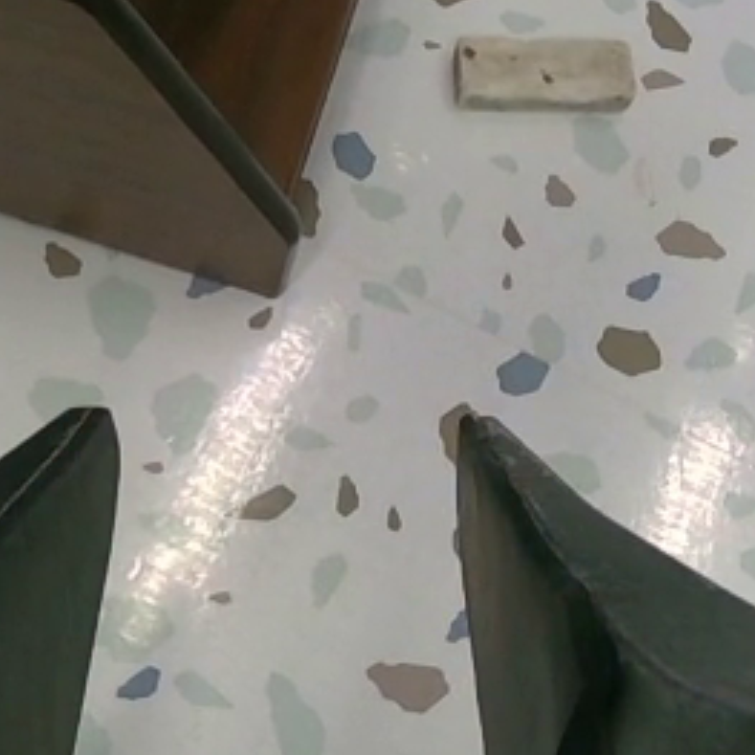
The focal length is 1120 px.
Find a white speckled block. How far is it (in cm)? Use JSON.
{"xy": [503, 73], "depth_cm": 33.8}
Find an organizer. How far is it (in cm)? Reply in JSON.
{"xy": [113, 87], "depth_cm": 22.2}
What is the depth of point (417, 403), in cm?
31.2
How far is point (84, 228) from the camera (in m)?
0.306
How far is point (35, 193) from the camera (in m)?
0.291
